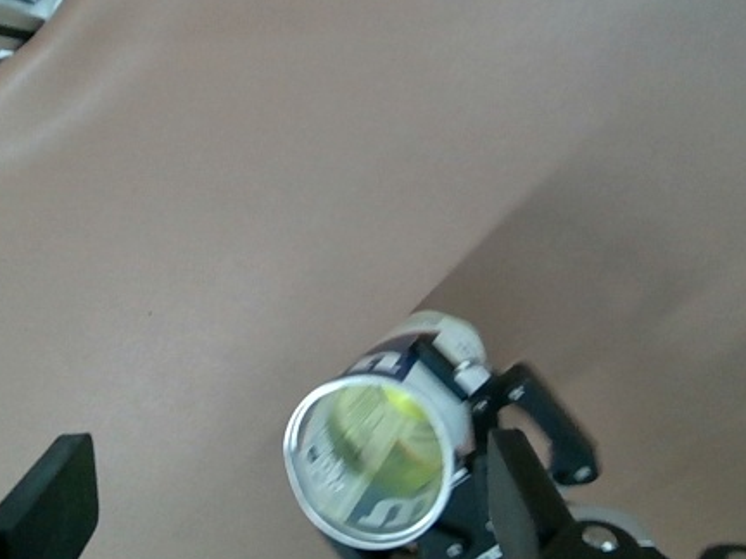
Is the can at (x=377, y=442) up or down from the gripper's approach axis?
down
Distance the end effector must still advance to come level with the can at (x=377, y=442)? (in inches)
6.2 inches
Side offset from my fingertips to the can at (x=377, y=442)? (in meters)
0.032 meters right
